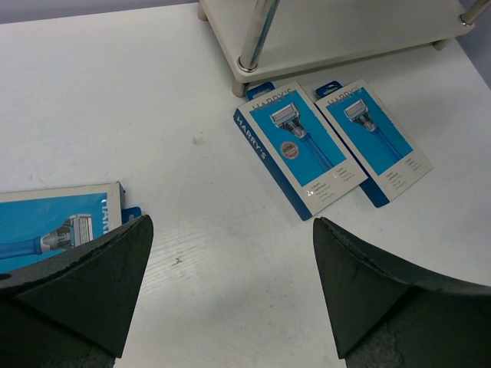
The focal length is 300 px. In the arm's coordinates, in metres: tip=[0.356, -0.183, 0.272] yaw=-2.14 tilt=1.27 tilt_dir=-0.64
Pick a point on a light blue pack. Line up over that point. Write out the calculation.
Light blue pack: pixel (290, 136)
Where the gripper would land: (196, 273)
Error right in the image ≈ 0.118 m
Error up in the image ≈ 0.192 m
Image right, in the arm's axes = (cos(yaw), sin(yaw)) = (cos(-2.14), sin(-2.14)) = (-0.539, -0.842)
Image up, in the arm's axes = (-sin(yaw), cos(yaw)) = (0.842, -0.539)
Move = error right × image right + error up × image up = 0.118 × (-0.539, -0.842) + 0.192 × (0.842, -0.539) = (0.098, -0.203) m
New position = tip + move = (0.356, -0.183) + (0.098, -0.203) = (0.454, -0.386) m
Distance to move = √(0.098² + (-0.203)²) = 0.225 m
Already lined up (within 0.02 m)? 0.225 ≥ 0.02, so no
